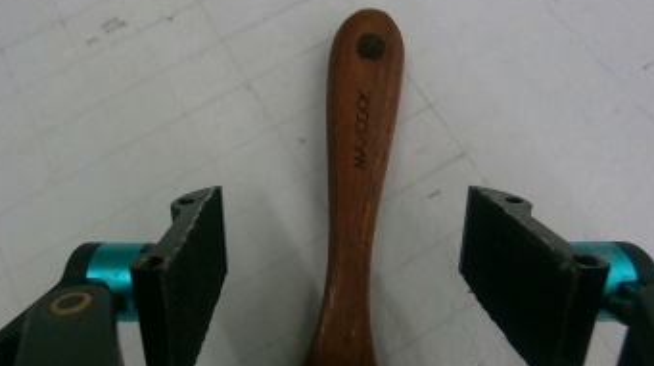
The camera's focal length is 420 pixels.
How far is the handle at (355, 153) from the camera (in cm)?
13.1
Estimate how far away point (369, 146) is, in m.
0.122
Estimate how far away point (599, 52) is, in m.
0.137
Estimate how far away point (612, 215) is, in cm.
12.2
